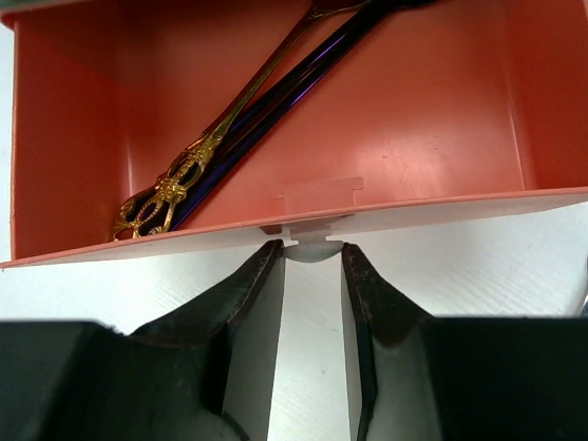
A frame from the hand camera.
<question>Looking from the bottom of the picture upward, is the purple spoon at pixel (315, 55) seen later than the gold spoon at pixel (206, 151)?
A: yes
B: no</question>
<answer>A</answer>
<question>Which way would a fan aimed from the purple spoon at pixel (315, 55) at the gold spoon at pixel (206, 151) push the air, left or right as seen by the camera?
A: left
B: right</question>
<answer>A</answer>
